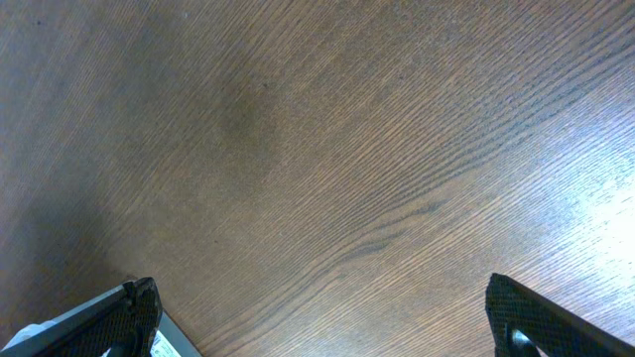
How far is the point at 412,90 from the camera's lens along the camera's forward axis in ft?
0.757

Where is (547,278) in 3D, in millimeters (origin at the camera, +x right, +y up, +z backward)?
(168, -73, -230)

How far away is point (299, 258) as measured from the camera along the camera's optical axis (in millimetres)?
281

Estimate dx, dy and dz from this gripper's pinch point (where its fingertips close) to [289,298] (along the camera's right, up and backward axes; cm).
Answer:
(-2.3, -7.6, -19.7)

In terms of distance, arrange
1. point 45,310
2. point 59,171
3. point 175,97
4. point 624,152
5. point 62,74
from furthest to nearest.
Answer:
point 45,310 > point 59,171 > point 62,74 > point 175,97 > point 624,152

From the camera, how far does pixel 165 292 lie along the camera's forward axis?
330 millimetres

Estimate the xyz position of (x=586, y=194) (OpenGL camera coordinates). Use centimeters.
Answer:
(18.2, -1.2, -21.4)

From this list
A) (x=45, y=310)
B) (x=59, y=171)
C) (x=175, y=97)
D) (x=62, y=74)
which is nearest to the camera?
(x=175, y=97)

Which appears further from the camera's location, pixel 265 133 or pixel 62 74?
pixel 62 74

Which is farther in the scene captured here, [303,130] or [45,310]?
[45,310]

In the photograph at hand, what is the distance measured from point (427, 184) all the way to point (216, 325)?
24.4cm

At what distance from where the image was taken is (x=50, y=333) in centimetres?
6.3

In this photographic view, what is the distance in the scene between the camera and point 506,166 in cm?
22.3

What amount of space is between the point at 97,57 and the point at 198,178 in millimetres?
152

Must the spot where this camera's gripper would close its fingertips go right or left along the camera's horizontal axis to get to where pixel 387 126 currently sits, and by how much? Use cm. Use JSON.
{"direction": "right", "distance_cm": 5.4}

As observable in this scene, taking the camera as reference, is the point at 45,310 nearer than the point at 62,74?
No

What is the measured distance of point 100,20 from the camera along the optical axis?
0.961 feet

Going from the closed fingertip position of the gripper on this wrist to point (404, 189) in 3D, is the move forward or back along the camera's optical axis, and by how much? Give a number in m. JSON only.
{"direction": "forward", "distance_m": 0.151}

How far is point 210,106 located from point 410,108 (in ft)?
0.542

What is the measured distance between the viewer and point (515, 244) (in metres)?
0.231

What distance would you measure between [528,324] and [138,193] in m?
0.330

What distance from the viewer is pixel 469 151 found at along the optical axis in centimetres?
22.8

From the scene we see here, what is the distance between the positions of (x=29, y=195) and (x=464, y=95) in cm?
45.7

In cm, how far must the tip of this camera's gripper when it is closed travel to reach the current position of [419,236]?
17.5

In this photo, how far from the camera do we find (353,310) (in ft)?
0.906

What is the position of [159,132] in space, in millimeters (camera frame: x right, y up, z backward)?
(-144, 42, -296)

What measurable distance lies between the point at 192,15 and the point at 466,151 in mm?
243
